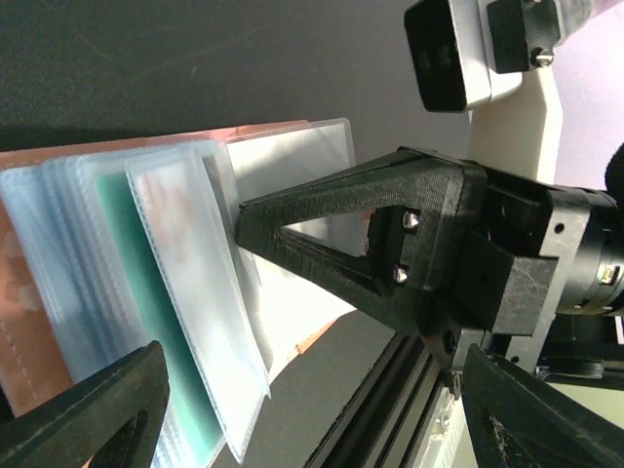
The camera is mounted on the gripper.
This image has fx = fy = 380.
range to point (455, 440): 38 cm
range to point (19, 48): 10 cm
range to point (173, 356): 11 cm
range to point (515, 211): 12 cm
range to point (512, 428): 7 cm
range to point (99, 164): 9 cm
